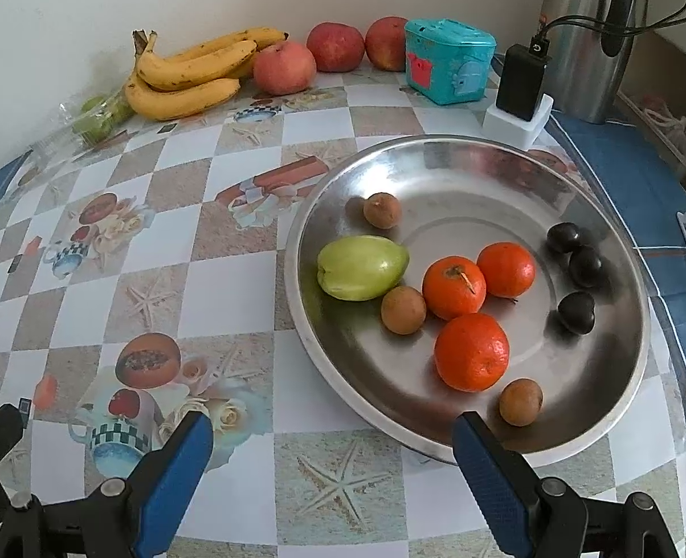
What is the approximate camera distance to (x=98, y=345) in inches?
8.15

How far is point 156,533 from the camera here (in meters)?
0.056

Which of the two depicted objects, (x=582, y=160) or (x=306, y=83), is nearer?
(x=582, y=160)

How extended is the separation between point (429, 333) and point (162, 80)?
41.2 cm

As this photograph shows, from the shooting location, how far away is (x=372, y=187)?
0.248 meters

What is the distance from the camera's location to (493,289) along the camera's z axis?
0.193 meters

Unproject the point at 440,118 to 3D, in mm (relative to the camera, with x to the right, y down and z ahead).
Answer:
(101, -168, 326)

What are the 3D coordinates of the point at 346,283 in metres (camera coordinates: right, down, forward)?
(0.002, 0.002, 0.189)

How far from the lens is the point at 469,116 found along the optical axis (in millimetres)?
330

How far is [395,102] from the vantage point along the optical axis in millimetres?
343

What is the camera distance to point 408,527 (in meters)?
0.140

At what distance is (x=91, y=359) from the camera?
0.201 metres

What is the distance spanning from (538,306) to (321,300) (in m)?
0.141

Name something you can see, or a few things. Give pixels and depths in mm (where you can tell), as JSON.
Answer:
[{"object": "steel flask", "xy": [576, 71], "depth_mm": 311}, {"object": "teal box", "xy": [448, 61], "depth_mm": 293}, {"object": "patterned tablecloth", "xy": [240, 329], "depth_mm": 208}, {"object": "steel dish", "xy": [633, 329]}, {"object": "white block", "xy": [514, 127], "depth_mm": 278}, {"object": "green fruit", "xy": [360, 267], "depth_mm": 189}]

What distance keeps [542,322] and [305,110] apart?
0.986 ft

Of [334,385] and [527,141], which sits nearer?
[334,385]

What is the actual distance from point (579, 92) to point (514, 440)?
43.1 cm

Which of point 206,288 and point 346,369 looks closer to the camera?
point 346,369
